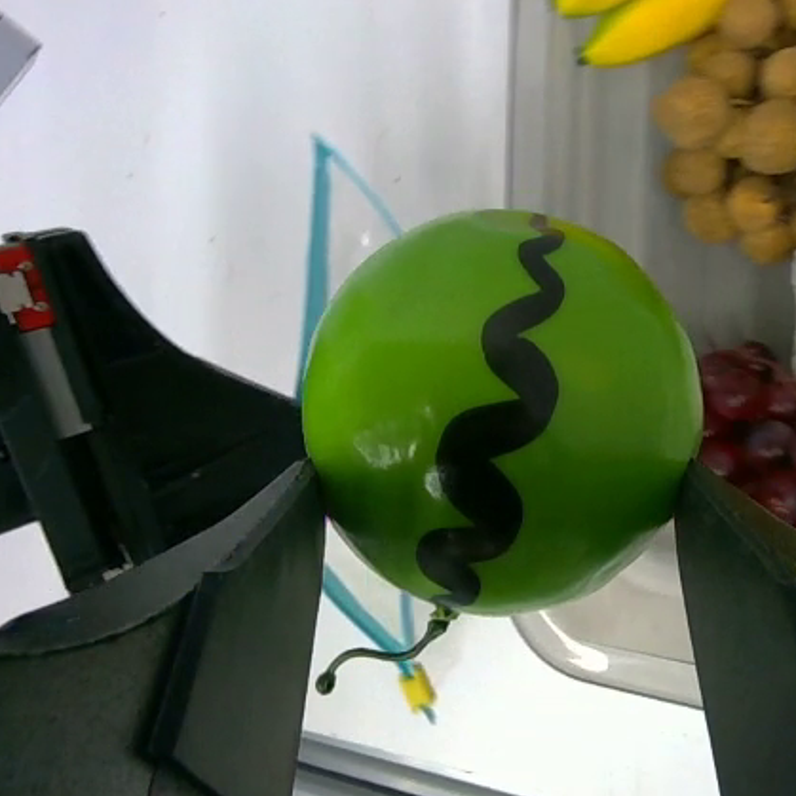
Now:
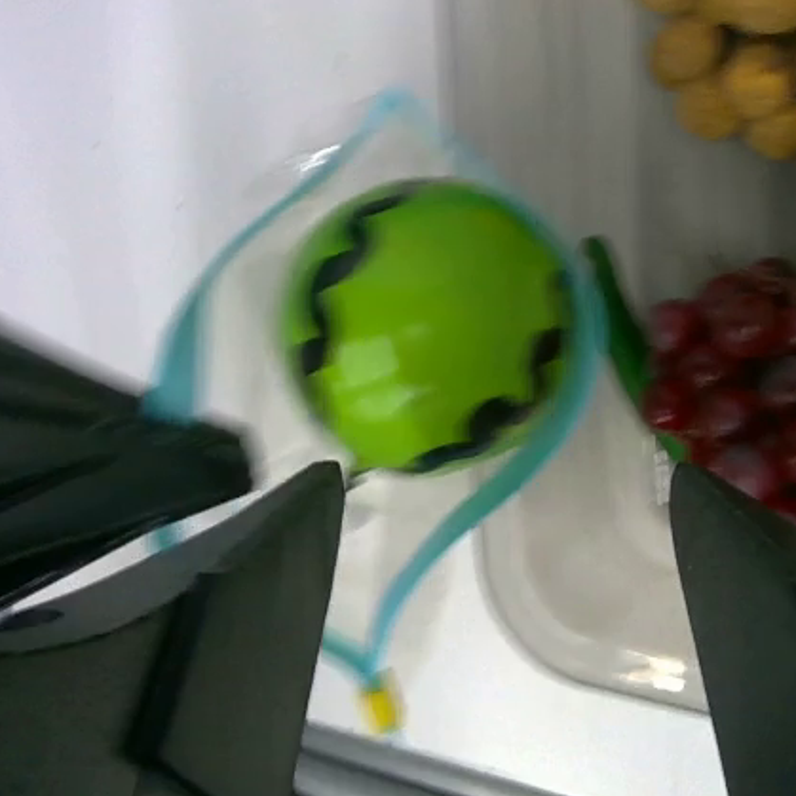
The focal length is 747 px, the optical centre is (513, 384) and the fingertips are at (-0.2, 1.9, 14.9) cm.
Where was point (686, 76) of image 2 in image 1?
[695, 192]
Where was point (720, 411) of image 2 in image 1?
[715, 460]
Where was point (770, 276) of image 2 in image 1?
[755, 357]
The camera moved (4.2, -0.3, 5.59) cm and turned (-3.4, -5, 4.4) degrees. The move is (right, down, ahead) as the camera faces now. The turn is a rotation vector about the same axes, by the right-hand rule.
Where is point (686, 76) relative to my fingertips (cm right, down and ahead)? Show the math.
Match in image 1: (695, 192)
Lens distortion: small
Without the rotation = (695, 192) rotated by (3.4, 5, -4.4) degrees = (752, 122)
Disparity in x = 752 - 686 = 66 px
Pixels from centre = 752 - 513 = 239 px
Depth = (focal length * move right - pixels from centre * move ahead) / disparity = (747 * 4.2 - 239 * 5.59) / 66 = (3137.4 - 1336.01) / 66 = 1801.39 / 66 = 27.3 cm
Right of the camera = (x - centre x) * depth / focal length = (686 - 513) * 27.3 / 747 = 6.3 cm
Down from the camera = (y - centre y) * depth / focal length = (76 - 384) * 27.3 / 747 = -11.3 cm
From the fingertips = (right, down, depth) - fingertips = (6.3, -11.3, 27.3) - (-0.2, 1.9, 14.9) = (6.5, -13.2, 12.4) cm
Would the fingertips close on that exact spot? no
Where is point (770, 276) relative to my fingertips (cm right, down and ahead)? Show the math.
Match in image 1: (755, 357)
Lens distortion: small
Without the rotation = (755, 357) rotated by (3.4, 5, -4.4) degrees = (826, 289)
Disparity in x = 826 - 770 = 56 px
Pixels from centre = 826 - 513 = 313 px
Depth = (focal length * move right - pixels from centre * move ahead) / disparity = (747 * 4.2 - 313 * 5.59) / 56 = (3137.4 - 1749.67) / 56 = 1387.73 / 56 = 24.8 cm
Right of the camera = (x - centre x) * depth / focal length = (770 - 513) * 24.8 / 747 = 8.5 cm
Down from the camera = (y - centre y) * depth / focal length = (276 - 384) * 24.8 / 747 = -3.6 cm
From the fingertips = (right, down, depth) - fingertips = (8.5, -3.6, 24.8) - (-0.2, 1.9, 14.9) = (8.7, -5.5, 9.9) cm
Would the fingertips close on that exact spot? no
